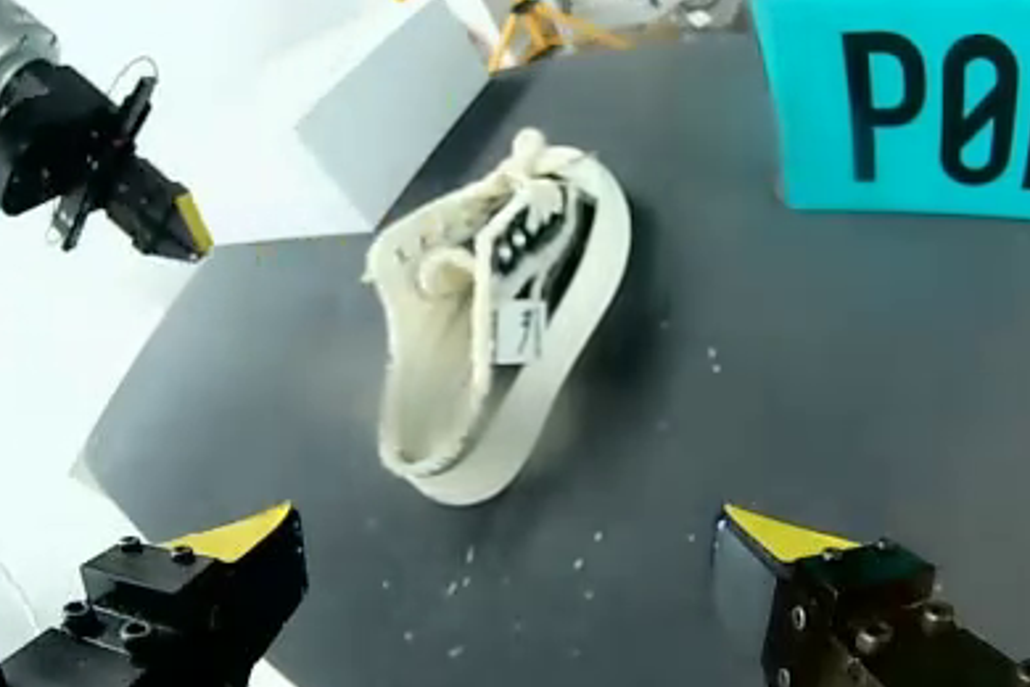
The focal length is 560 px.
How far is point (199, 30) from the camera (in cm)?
135.6
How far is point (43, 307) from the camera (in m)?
1.10
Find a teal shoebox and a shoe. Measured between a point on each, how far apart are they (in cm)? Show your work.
Teal shoebox: at (923, 99), depth ≈ 22.6 cm
Shoe: at (495, 278), depth ≈ 28.5 cm
Difference across the image ≈ 25.3 cm
Depth difference = 28.5 − 22.6 = 5.9 cm
Distance = √(difference across the image² + depth difference²) = √(25.3² + 5.9²) = 26.0 cm
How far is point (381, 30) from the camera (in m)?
0.57
